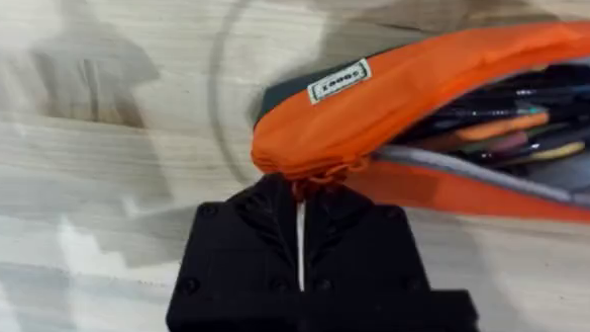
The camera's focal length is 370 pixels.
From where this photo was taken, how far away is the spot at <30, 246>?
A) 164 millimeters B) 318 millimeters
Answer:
B)
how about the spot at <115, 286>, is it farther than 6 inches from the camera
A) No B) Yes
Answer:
B)
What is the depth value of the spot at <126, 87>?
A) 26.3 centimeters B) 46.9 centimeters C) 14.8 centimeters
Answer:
A)
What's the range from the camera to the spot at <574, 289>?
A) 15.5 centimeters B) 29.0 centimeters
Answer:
B)
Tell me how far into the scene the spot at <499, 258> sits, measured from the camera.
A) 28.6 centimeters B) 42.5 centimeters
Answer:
A)
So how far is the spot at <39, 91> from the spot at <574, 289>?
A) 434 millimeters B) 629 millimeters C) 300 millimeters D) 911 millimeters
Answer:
A)
